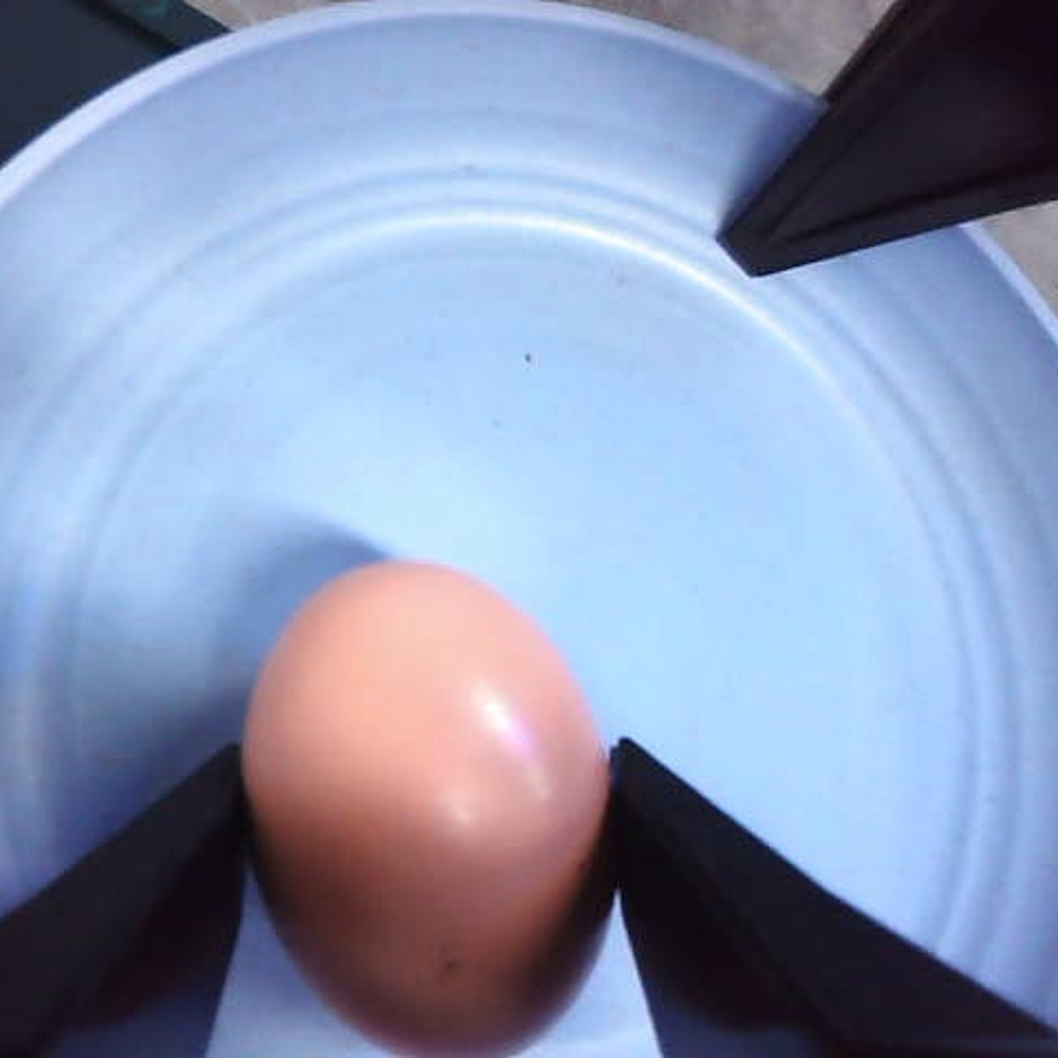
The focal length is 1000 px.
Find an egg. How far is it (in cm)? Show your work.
Pixel: (424, 761)
Endpoints: (250, 812), (605, 805)
Span in the image = √((605 − 250)² + (812 − 805)²) = 355 px
Physical span ≈ 3.8 cm
Distance from the camera = focal length × physical span / span in the image = 1000 × 3.8 / 355 = 10.7 cm
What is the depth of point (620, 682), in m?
0.166
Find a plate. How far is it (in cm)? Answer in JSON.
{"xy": [364, 285], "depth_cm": 16.9}
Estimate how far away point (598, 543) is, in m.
0.172
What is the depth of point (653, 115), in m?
0.165
